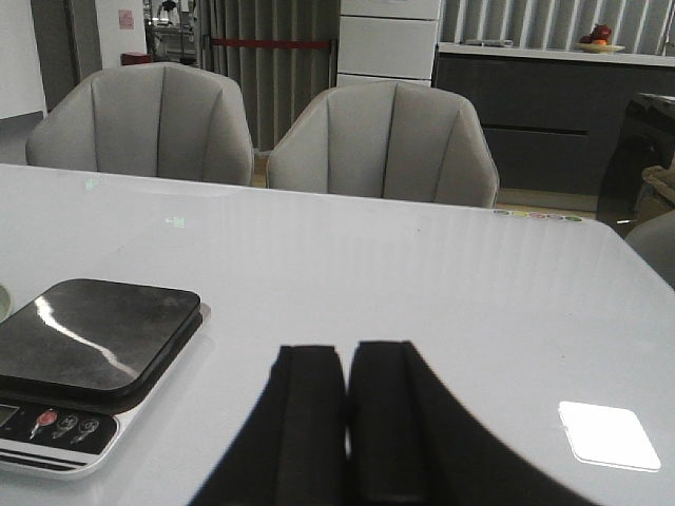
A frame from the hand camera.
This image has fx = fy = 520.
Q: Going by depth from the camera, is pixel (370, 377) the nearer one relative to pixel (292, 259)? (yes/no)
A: Yes.
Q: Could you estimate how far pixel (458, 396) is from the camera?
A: 416mm.
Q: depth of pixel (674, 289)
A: 631mm.
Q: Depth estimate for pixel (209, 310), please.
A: 471mm.
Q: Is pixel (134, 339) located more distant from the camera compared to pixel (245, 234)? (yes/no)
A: No.
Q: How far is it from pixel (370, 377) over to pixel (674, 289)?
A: 671mm.
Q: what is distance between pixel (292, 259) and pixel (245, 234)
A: 104mm.
